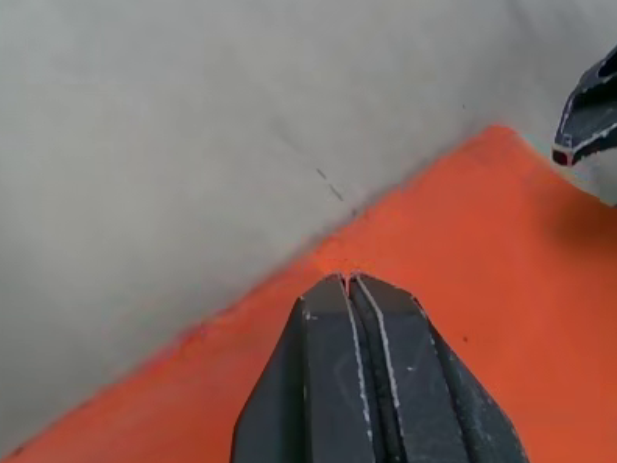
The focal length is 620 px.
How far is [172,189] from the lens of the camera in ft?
0.363

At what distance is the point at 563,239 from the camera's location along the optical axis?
0.469 feet

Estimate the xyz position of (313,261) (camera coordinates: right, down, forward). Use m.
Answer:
(0.001, 0.006, 0.125)

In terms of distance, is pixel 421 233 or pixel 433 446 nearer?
pixel 433 446

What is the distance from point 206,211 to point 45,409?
44mm

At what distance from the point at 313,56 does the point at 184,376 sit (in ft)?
0.271

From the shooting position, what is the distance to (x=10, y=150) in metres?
0.097

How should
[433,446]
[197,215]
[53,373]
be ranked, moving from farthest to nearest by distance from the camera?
[197,215] > [53,373] > [433,446]

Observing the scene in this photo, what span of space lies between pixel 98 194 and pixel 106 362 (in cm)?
2.8

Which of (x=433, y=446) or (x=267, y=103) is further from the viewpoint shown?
(x=267, y=103)

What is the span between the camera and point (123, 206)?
4.08 inches

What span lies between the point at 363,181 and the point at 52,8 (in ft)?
0.230

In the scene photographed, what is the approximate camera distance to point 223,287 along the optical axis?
0.356 ft

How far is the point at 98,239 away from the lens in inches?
3.88

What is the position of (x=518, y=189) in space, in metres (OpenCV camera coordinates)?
(0.050, -0.010, 0.148)

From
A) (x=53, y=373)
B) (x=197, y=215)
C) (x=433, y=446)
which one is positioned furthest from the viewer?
(x=197, y=215)

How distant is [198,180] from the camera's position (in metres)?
0.115

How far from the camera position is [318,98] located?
140mm

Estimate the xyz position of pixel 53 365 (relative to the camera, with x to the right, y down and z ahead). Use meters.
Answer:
(-0.036, 0.019, 0.087)

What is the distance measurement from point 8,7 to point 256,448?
8.8 cm

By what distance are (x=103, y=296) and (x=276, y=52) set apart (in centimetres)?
7.1

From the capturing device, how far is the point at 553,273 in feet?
0.449

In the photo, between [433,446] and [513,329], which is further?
[513,329]
